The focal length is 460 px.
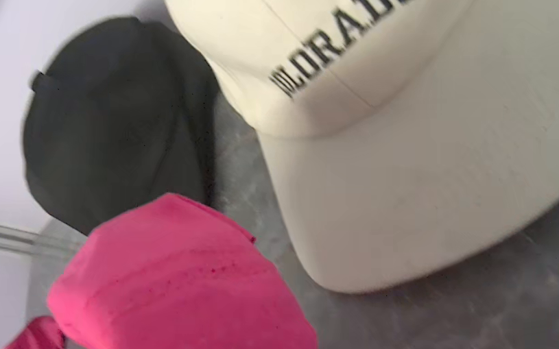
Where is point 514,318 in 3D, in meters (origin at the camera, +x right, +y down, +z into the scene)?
(0.092, 0.054, 0.189)

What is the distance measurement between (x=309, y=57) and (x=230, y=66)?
0.205 feet

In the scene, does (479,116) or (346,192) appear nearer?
(479,116)

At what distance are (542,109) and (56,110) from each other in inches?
12.00

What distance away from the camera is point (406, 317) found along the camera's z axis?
22.1 centimetres

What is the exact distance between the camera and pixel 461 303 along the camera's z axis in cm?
20.6

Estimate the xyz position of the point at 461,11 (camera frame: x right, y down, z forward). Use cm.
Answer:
(7.4, -6.0, 21.7)

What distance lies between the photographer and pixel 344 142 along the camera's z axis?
249 millimetres

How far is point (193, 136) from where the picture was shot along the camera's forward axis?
366mm

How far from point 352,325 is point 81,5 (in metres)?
0.363

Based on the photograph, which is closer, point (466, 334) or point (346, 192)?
point (466, 334)

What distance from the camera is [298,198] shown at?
28.0cm

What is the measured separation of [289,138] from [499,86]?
0.384 ft

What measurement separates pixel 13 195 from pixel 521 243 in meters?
0.675

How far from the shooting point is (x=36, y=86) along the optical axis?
1.206 feet

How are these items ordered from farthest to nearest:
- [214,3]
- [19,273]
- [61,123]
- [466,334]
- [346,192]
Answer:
1. [19,273]
2. [61,123]
3. [346,192]
4. [214,3]
5. [466,334]

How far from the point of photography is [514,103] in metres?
0.194

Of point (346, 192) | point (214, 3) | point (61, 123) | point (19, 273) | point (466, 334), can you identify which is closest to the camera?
point (466, 334)

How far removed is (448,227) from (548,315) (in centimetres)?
4.7

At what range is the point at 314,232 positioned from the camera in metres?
0.266

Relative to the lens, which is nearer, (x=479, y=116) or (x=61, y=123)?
(x=479, y=116)

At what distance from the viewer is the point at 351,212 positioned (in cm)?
24.2

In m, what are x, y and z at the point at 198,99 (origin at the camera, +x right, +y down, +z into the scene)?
(-0.067, -0.055, 0.383)
